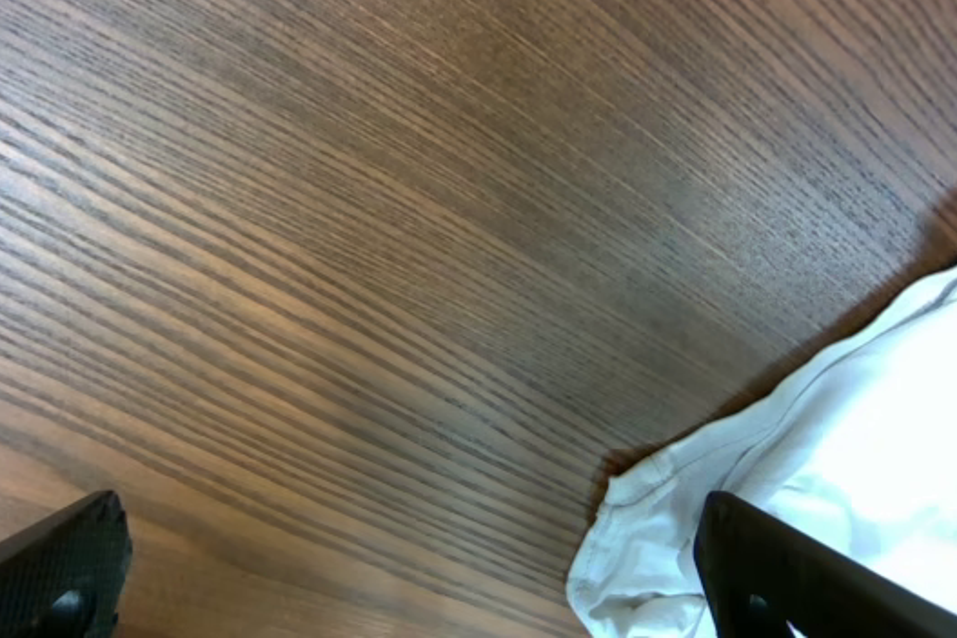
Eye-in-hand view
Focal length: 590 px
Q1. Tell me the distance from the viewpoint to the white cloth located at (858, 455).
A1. approx. 0.231 m

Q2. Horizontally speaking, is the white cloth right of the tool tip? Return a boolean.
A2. true

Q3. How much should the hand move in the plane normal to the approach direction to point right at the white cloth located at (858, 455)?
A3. right 0.175 m, down 0.080 m

